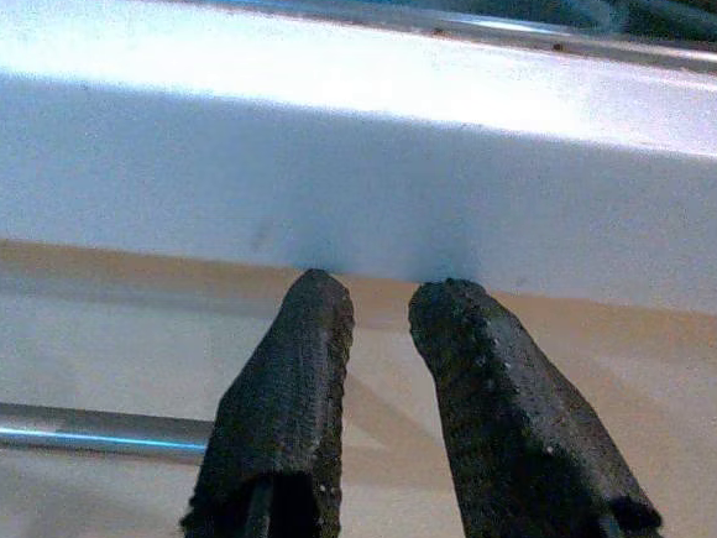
camera-to-point x=63, y=150 distance (millimetres): 82
point x=354, y=184 z-depth (millimetres): 86
Distance (point x=479, y=128, point x=523, y=395) (millimetres): 43
